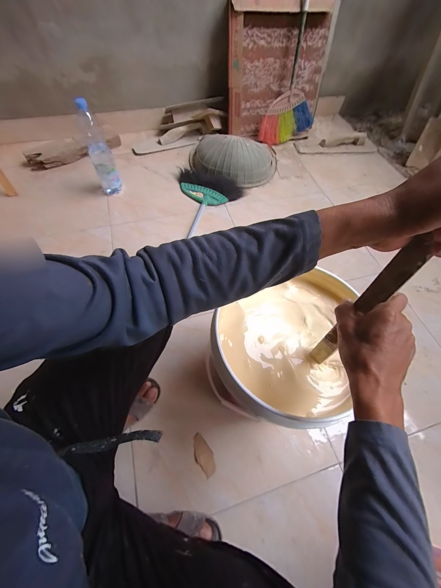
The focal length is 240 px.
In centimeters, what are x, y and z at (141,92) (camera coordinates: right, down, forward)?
(-43.0, -109.1, 131.2)

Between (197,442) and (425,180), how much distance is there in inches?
25.96

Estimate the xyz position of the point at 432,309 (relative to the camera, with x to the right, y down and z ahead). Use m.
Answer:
(0.755, 0.058, 0.838)

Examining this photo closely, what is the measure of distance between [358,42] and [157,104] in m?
1.171

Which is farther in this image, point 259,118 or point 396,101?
point 396,101

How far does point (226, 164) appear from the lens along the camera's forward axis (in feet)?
3.535

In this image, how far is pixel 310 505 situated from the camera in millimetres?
529

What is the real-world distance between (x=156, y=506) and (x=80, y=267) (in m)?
0.593

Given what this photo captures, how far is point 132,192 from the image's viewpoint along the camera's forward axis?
108.6 centimetres

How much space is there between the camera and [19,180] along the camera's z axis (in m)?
1.091

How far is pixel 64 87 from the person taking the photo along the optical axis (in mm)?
1057

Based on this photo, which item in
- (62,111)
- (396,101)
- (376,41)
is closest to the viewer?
(62,111)

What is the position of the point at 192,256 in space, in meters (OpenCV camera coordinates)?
(-0.028, -0.038, 0.241)

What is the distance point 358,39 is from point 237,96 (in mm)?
781

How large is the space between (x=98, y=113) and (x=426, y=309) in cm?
168.9

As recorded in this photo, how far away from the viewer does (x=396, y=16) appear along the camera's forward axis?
53.76 inches

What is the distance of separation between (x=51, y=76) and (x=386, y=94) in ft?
6.283

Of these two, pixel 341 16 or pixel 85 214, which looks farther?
pixel 341 16

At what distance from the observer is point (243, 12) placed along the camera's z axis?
1.040 metres

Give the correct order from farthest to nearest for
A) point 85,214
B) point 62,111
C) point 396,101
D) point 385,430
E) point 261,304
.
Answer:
point 396,101, point 62,111, point 85,214, point 261,304, point 385,430

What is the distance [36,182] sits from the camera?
1095 mm

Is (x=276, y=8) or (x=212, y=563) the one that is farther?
(x=276, y=8)

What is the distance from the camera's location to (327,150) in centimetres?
131.3
